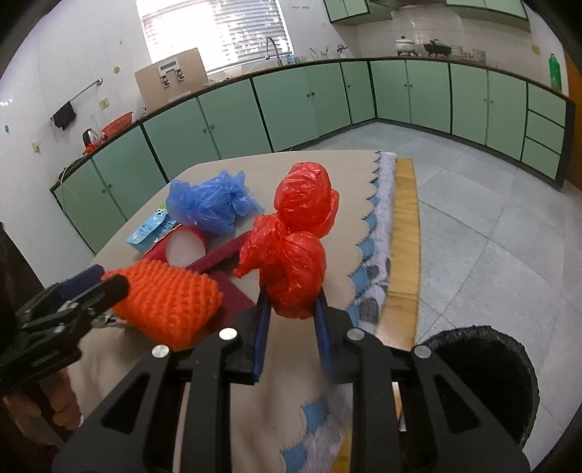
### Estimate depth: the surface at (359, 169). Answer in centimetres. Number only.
31.4

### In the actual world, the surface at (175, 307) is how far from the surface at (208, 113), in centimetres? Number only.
161.3

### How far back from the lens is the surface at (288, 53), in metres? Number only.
1.756

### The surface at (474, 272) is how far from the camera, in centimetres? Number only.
62.5

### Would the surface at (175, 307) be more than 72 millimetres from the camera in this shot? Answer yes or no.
yes

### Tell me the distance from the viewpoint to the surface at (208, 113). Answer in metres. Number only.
1.337

